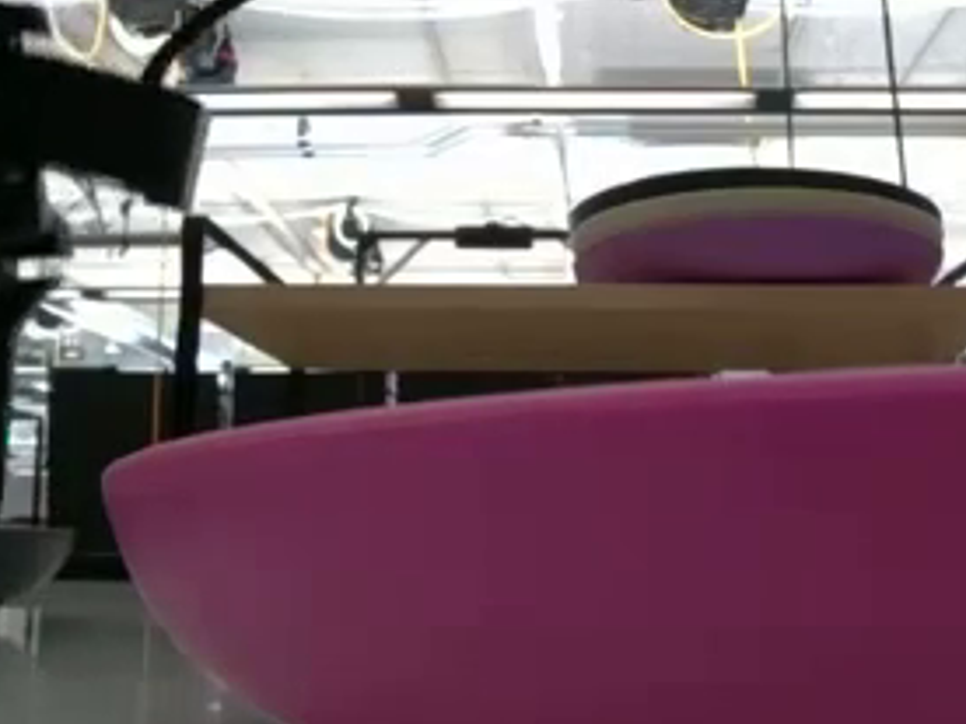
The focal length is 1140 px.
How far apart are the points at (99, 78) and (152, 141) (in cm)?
2.1
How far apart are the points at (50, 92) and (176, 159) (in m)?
0.036
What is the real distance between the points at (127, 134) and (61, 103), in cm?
1.8
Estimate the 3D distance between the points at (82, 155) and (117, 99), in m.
0.018
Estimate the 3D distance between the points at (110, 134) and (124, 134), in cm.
0.4
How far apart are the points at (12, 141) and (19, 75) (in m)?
0.018
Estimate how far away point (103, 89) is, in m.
0.313
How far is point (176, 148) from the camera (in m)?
0.322
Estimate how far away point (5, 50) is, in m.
0.310
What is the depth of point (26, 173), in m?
0.349
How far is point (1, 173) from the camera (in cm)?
31.8
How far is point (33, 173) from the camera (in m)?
0.350
